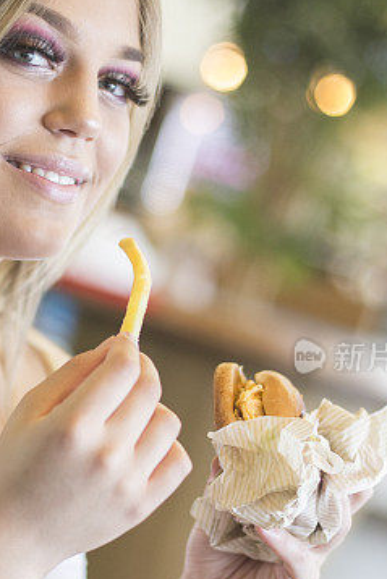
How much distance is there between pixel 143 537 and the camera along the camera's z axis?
41.5 inches

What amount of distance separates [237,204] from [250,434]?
2109 millimetres

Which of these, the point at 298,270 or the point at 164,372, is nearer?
the point at 164,372

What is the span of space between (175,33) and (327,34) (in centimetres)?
272

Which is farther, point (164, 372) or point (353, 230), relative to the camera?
point (353, 230)

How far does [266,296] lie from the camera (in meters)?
2.97

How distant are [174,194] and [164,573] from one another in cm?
532

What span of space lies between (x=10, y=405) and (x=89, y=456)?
334 mm

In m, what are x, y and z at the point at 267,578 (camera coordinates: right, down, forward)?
(0.05, 0.21, 0.83)

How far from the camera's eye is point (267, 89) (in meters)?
2.89

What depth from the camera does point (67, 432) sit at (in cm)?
62

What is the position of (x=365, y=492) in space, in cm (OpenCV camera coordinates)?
(11, 13, 76)

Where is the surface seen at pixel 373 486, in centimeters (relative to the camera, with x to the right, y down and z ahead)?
(11, 12, 72)

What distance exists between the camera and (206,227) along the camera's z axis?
13.4ft

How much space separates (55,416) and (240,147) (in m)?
2.59

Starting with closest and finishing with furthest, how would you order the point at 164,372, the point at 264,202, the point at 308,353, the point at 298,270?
the point at 308,353 → the point at 164,372 → the point at 298,270 → the point at 264,202

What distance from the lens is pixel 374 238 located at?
529cm

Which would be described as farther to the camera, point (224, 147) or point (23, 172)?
point (224, 147)

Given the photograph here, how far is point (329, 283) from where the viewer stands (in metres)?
3.74

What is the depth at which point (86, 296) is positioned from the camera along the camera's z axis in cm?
138

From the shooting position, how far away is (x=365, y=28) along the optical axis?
2.63m

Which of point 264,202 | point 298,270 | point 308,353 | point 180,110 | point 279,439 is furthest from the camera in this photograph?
point 180,110

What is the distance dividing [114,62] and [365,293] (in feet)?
9.65
